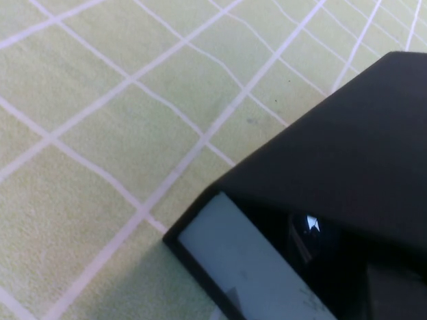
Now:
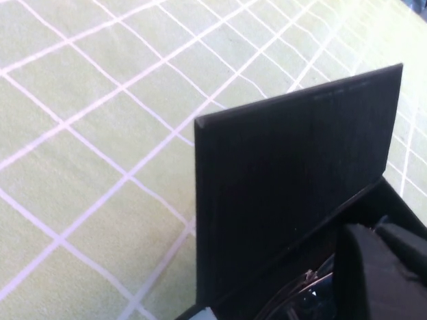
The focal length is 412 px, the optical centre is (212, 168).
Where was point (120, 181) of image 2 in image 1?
[121, 84]
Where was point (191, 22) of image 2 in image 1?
out of view
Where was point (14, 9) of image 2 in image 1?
out of view
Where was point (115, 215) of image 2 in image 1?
[118, 118]
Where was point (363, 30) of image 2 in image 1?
out of view
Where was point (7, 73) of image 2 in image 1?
out of view
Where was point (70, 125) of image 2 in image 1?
[62, 21]
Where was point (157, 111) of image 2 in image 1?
[164, 17]
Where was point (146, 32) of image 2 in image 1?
out of view
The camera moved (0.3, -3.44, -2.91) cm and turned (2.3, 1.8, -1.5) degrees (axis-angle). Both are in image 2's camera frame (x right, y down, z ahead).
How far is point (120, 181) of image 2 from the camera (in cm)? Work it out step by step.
Match in image 1: (121, 84)
Lens distortion: small
Corrected for the turn = (121, 84) rotated by (-2.3, -1.8, 1.5) degrees = (110, 98)
Disparity in y = 98 − 181 = -83 px
Pixels from centre = 98 − 168 = -70 px
Depth = (focal length × move down − pixels from centre × move ahead) ÷ disparity = (412 × (-3.44) − (-70) × (-2.91)) ÷ (-83) = (-1417.28 − 203.7) ÷ (-83) = -1620.98 ÷ (-83) = 19.5 cm
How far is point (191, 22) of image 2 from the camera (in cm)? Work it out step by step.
Match in image 1: out of view, so can't triangulate
Estimated depth ≈ 30.8 cm
